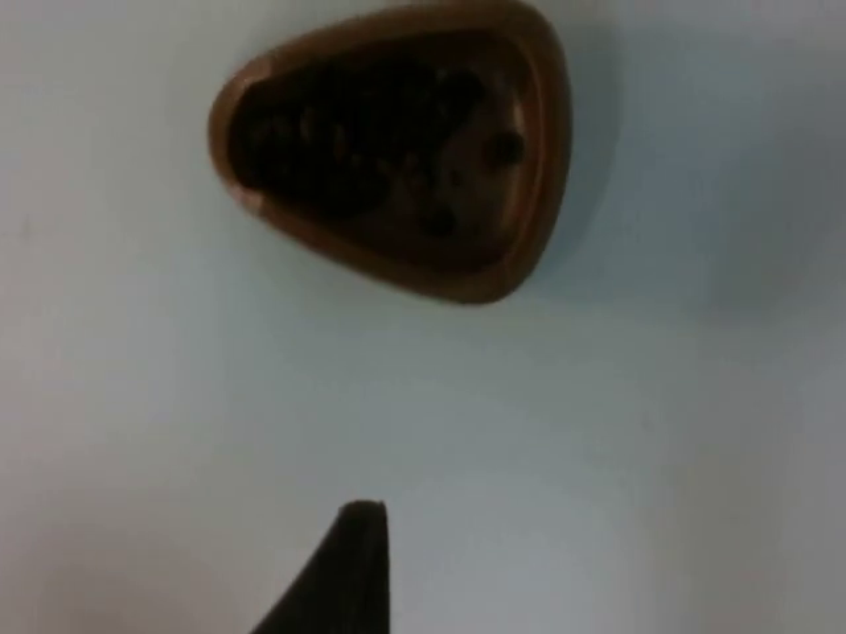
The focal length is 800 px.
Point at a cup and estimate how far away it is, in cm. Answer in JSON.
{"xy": [398, 147], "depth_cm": 21.9}
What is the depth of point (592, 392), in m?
0.238
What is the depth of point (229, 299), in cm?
24.2
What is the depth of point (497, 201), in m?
0.219
